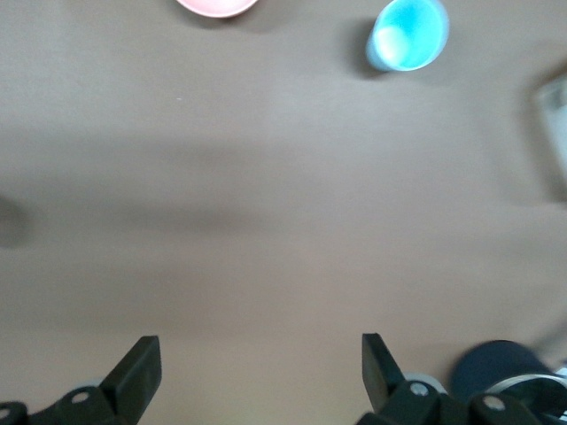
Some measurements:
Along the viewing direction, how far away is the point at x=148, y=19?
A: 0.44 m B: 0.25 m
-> A
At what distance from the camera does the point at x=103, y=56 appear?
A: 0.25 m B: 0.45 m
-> B
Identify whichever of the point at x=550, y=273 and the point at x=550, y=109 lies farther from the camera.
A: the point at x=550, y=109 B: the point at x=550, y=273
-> B
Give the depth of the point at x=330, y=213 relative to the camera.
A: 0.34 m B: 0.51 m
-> B
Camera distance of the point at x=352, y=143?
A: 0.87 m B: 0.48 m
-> B
